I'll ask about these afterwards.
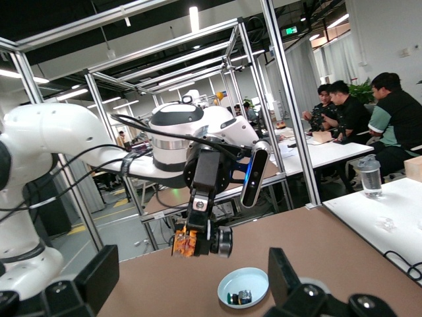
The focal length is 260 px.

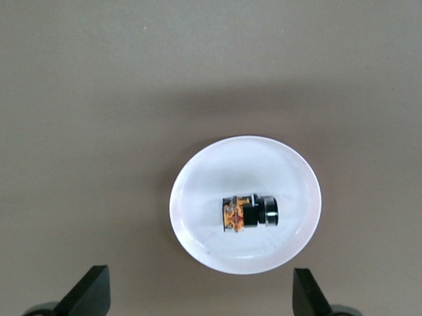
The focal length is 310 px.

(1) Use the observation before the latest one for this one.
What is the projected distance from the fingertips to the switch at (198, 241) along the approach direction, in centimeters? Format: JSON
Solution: {"result_cm": 25.7}
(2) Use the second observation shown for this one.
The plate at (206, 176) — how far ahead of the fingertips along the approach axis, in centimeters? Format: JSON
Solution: {"result_cm": 22.5}
